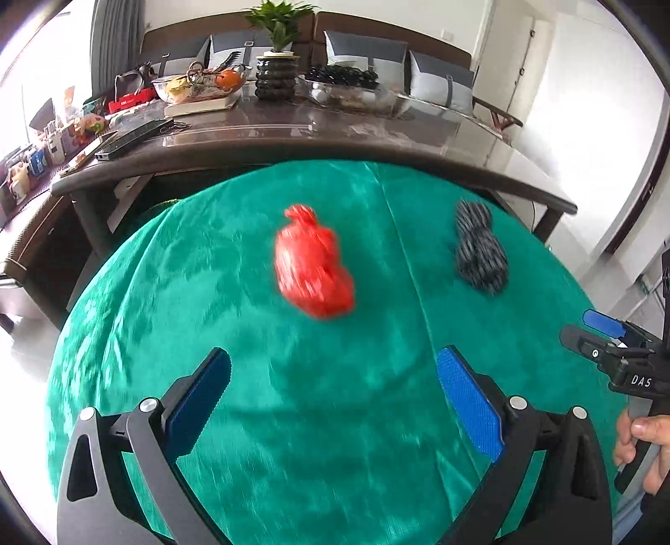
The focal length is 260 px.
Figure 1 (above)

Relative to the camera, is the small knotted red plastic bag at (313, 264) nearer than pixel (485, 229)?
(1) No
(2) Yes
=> 2
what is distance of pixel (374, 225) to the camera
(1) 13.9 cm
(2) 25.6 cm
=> 2
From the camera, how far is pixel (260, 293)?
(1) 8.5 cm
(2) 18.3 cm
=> 2
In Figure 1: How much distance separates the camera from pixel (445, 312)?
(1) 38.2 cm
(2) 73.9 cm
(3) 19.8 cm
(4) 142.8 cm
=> 3
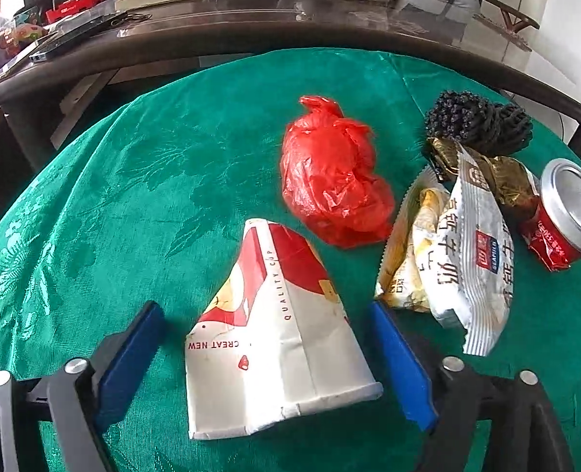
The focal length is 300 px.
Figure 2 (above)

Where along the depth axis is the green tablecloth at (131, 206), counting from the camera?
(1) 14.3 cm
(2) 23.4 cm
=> 1
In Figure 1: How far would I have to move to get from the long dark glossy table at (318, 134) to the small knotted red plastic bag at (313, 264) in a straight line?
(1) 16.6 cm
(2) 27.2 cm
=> 2
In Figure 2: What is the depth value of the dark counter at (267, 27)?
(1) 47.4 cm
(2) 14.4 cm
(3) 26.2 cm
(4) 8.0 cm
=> 3
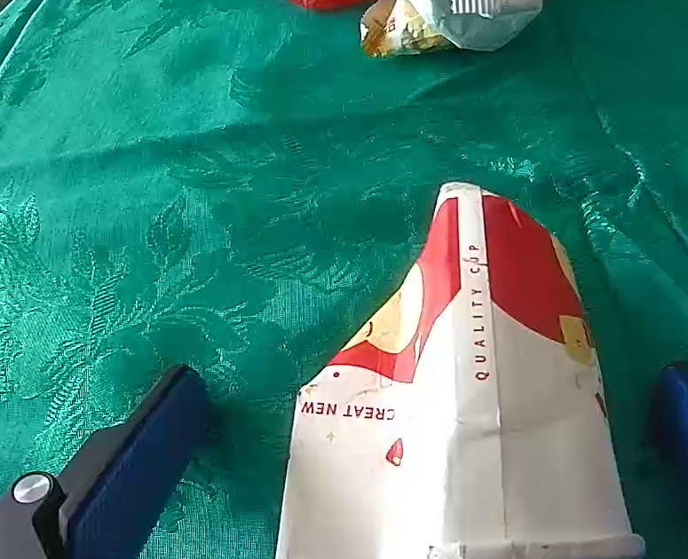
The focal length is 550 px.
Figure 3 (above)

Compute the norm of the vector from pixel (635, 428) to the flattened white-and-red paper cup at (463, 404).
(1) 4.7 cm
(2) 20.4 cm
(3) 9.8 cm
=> 1
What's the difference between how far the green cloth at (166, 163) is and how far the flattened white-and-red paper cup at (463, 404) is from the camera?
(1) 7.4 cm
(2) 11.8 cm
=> 1
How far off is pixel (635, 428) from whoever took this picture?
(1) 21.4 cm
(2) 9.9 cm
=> 2
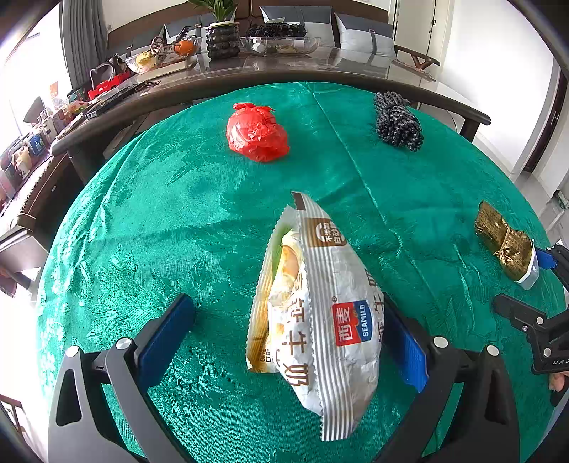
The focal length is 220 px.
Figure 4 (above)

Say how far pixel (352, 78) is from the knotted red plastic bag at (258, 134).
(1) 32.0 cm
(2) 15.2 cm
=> 1
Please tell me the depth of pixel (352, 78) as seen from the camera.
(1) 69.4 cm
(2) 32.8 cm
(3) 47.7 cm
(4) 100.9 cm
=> 2
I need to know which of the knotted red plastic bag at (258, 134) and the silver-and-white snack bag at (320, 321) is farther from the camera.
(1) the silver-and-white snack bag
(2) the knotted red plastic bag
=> 2
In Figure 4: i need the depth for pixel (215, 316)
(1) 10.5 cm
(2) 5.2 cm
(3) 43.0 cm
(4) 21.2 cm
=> 1
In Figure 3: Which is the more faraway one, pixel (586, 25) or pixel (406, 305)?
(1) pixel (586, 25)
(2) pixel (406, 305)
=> 1
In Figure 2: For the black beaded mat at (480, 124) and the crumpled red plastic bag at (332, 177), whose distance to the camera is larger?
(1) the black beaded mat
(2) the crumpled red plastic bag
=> 1
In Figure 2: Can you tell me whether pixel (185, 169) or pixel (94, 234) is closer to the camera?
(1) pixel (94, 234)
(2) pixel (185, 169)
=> 1
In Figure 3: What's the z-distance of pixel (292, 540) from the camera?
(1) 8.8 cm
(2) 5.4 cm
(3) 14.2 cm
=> 1
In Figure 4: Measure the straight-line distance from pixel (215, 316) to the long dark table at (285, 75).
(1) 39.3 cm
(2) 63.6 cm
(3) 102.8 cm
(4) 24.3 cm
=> 1
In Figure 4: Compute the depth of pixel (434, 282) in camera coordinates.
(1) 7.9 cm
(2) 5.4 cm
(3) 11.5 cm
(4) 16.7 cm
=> 3
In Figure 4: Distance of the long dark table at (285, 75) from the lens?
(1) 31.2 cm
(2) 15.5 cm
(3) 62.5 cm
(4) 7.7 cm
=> 1
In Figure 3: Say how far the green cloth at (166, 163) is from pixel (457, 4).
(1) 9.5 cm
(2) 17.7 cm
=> 1
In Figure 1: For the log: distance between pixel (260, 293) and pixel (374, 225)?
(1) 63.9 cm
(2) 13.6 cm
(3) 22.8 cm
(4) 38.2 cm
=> 2
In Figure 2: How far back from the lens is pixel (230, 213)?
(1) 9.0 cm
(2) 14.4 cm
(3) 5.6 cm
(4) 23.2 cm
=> 2
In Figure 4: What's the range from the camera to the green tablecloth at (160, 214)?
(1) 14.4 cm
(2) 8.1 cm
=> 1
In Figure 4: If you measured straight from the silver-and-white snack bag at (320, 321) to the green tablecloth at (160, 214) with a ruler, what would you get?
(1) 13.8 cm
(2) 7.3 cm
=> 1
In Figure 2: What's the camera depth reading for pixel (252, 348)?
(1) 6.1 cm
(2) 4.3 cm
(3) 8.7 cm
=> 3
